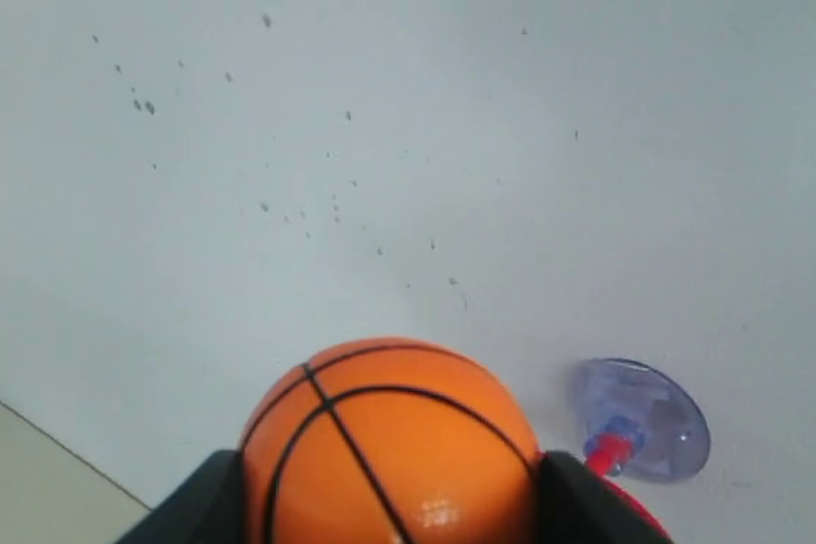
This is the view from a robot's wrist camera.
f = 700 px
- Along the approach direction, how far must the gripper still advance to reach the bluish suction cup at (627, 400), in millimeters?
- approximately 76 millimeters
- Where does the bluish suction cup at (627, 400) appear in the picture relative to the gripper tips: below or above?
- above
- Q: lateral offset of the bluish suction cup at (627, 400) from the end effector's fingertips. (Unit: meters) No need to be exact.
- 0.07 meters to the right
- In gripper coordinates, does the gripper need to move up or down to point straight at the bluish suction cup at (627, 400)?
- down
